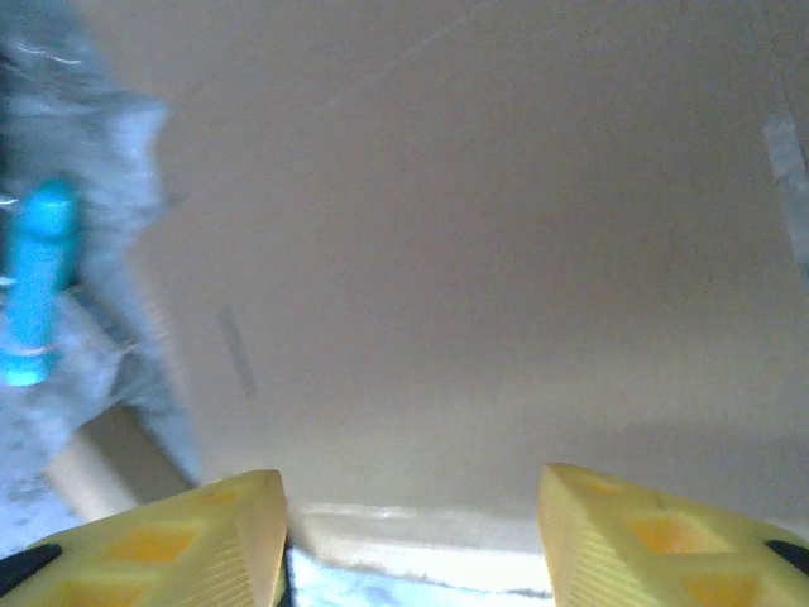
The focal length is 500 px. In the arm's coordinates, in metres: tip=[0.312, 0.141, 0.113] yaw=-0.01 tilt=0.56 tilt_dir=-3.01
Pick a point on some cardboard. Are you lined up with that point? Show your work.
Cardboard: at (473, 249)
Where the gripper would land: (563, 282)
Error right in the picture ≈ -0.033 m
Error up in the picture ≈ 0.006 m
Picture right, in the arm's axes = (cos(yaw), sin(yaw)) = (cos(-0.01), sin(-0.01)) = (1.000, -0.010)
Picture up, in the arm's axes = (-sin(yaw), cos(yaw)) = (0.010, 1.000)
Move = error right × picture right + error up × picture up = -0.033 × (1.000, -0.010) + 0.006 × (0.010, 1.000) = (-0.033, 0.006) m
Target = tip + move = (0.312, 0.141) + (-0.033, 0.006) = (0.279, 0.147) m
Length of the move = √((-0.033)² + 0.006²) = 0.034 m
Lined up (within 0.02 m)? 0.034 ≥ 0.02, so no
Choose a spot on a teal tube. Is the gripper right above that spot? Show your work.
Teal tube: at (43, 234)
Where the gripper would land: (563, 282)
Error right in the picture ≈ -0.296 m
Error up in the picture ≈ -0.026 m (measured parallel to the ground, though from here the point appears above the landing spot)
Picture right, in the arm's axes = (cos(yaw), sin(yaw)) = (cos(-0.01), sin(-0.01)) = (1.000, -0.010)
Picture up, in the arm's axes = (-sin(yaw), cos(yaw)) = (0.010, 1.000)
Move = error right × picture right + error up × picture up = -0.296 × (1.000, -0.010) + (-0.026) × (0.010, 1.000) = (-0.296, -0.023) m
Target = tip + move = (0.312, 0.141) + (-0.296, -0.023) = (0.016, 0.118) m
Length of the move = √((-0.296)² + (-0.023)²) = 0.297 m
Lined up (within 0.02 m)? 0.297 ≥ 0.02, so no
